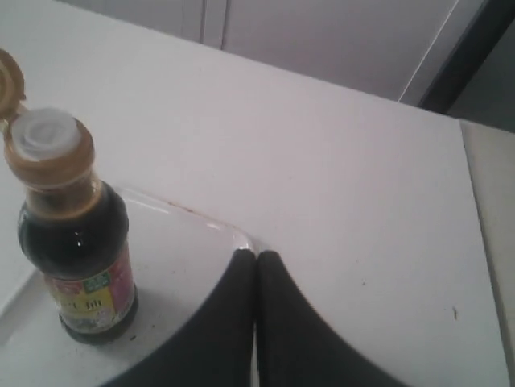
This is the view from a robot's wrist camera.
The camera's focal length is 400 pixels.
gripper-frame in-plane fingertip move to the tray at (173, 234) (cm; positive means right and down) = (-9, 14)
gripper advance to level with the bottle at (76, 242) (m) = 0.11
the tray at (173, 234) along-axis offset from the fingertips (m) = 0.29
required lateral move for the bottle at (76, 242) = left
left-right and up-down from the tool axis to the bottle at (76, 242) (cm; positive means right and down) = (-11, 5)
